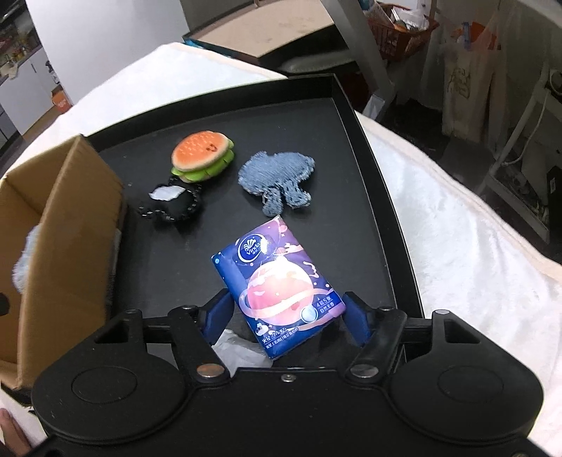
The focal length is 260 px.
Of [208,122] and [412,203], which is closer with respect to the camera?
[412,203]

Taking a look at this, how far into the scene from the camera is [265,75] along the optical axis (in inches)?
12.78

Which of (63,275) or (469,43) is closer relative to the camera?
(63,275)

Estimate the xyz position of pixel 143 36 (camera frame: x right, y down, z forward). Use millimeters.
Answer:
(-816, -1107, 996)

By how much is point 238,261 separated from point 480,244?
0.635 ft

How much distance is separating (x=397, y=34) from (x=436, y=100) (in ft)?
1.095

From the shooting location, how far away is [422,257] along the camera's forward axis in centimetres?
18.2

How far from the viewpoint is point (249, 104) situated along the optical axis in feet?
0.909

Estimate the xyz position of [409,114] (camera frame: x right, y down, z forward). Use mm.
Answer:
(301, -291, 553)

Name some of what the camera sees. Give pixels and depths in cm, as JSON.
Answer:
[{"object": "crumpled white tissue", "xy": [239, 352], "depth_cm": 14.2}, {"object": "blue knitted toy", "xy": [278, 179], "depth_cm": 20.9}, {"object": "box wall", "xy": [70, 229], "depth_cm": 13.9}, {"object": "black tray", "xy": [351, 118], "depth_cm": 23.1}, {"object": "black beaded pouch", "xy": [172, 204], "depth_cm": 20.1}, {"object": "burger plush", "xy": [202, 155], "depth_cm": 21.0}]

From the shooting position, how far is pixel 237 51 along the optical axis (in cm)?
37.5

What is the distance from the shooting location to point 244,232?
0.685 ft

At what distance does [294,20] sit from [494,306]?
660 millimetres

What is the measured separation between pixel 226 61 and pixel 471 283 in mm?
460

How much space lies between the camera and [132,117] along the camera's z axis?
0.261m

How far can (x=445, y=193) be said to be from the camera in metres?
0.204

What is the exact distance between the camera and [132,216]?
229 millimetres
